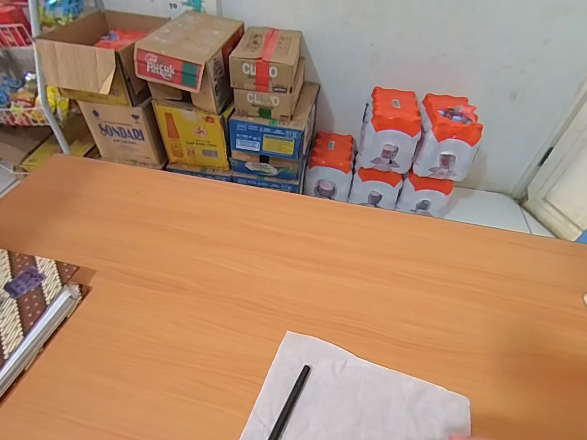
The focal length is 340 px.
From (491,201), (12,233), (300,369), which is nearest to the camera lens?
(300,369)

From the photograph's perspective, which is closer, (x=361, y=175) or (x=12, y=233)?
(x=12, y=233)

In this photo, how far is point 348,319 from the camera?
0.39m

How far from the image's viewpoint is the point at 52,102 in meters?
1.30

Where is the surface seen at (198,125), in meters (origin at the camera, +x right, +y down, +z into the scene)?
(-0.354, -0.352, 1.261)

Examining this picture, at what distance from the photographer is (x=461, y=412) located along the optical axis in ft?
1.03

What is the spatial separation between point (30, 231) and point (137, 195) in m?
0.16

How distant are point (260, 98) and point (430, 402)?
43.16 inches

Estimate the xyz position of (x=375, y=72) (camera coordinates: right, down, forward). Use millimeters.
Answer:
(355, -641, 1472)

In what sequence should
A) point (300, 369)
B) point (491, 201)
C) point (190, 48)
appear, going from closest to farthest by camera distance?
1. point (300, 369)
2. point (190, 48)
3. point (491, 201)

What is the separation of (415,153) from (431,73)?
36.7cm

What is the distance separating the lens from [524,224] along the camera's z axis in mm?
1512

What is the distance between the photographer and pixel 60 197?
1.629ft

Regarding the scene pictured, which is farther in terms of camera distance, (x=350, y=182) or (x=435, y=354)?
(x=350, y=182)

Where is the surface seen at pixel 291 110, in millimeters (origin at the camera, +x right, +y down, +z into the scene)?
(-8, -390, 1204)

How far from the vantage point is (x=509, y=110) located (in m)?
1.47

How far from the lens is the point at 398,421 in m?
0.31

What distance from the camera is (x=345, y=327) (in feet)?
1.24

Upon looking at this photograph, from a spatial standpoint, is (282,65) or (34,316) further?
(282,65)

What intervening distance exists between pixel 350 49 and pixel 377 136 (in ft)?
1.46

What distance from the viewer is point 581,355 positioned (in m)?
0.36

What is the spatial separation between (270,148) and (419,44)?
30.49 inches

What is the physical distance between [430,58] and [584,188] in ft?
2.77
